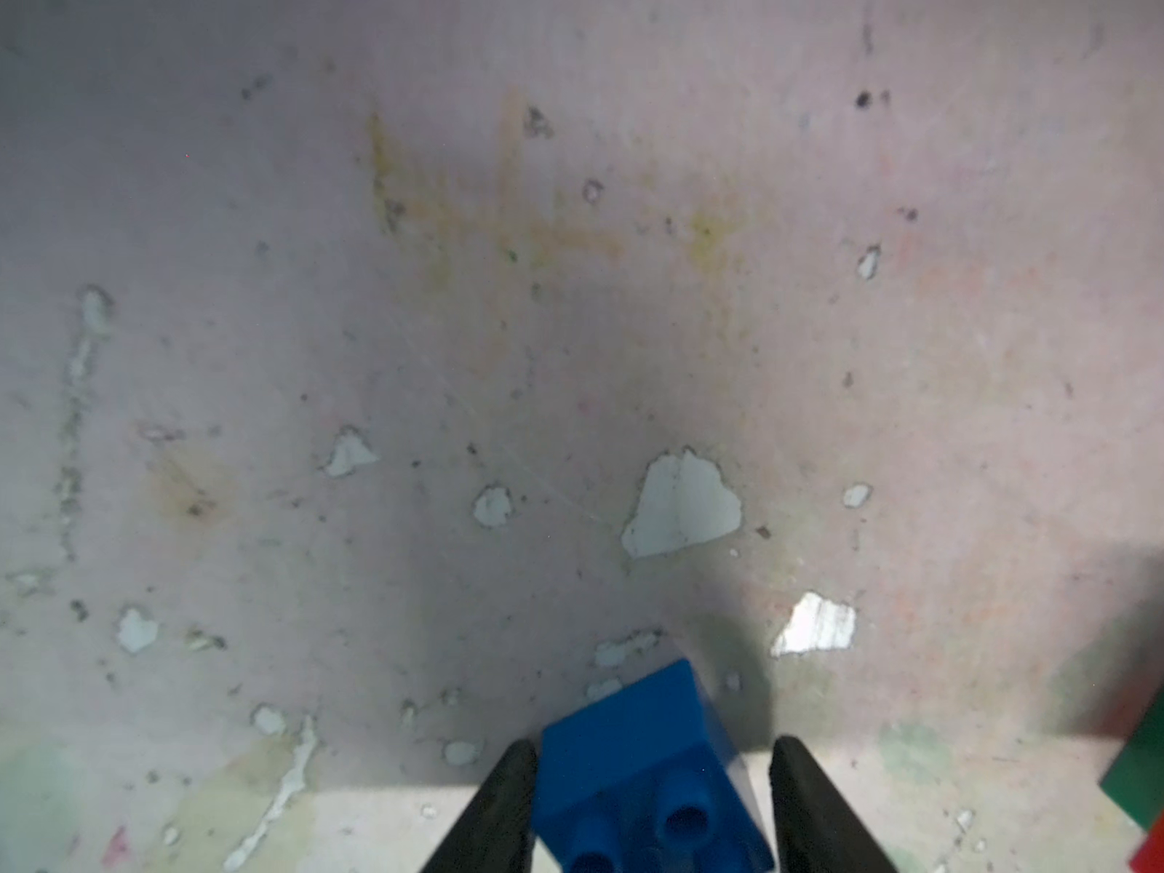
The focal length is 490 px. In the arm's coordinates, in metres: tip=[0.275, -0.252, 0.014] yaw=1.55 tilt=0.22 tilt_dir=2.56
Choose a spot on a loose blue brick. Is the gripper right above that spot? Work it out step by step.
Loose blue brick: pixel (627, 772)
Spot straight below the gripper: (654, 743)
Error right in the picture: about -0.005 m
Error up in the picture: about 0.011 m (as if seen from straight overhead; perspective puts the point's pixel below the landing spot)
Picture right, in the arm's axes = (cos(yaw), sin(yaw)) = (cos(1.55), sin(1.55)) = (0.021, 1.000)
Picture up, in the arm's axes = (-sin(yaw), cos(yaw)) = (-1.000, 0.021)
Move = error right * picture right + error up * picture up = -0.005 * (0.021, 1.000) + 0.011 * (-1.000, 0.021) = (-0.011, -0.005) m
Target = tip + move = (0.275, -0.252) + (-0.011, -0.005) = (0.264, -0.257) m
Distance to move = sqrt((-0.011)^2 + (-0.005)^2) = 0.012 m
Lined up (within 0.02 m)? 0.012 < 0.02, so yes
